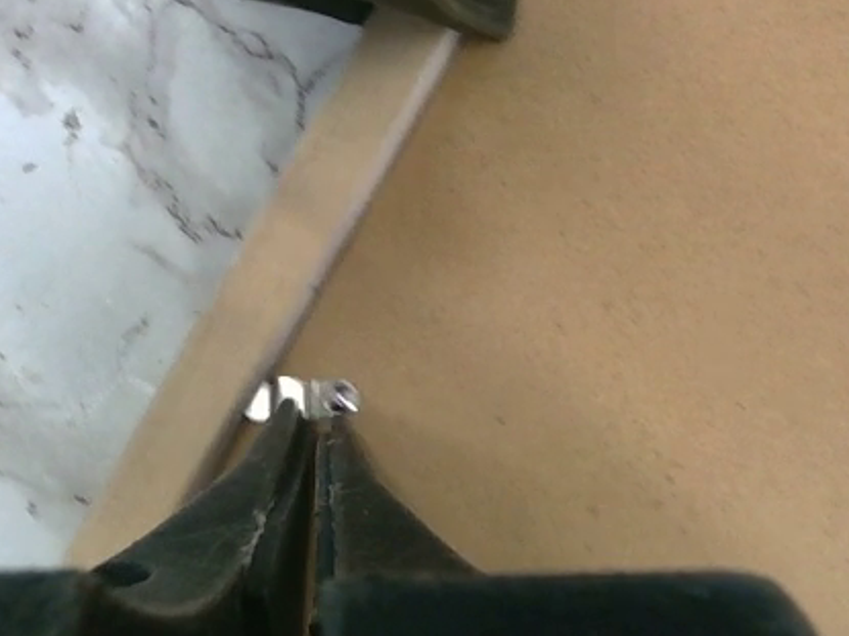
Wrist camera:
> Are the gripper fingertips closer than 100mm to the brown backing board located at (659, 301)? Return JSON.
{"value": true}
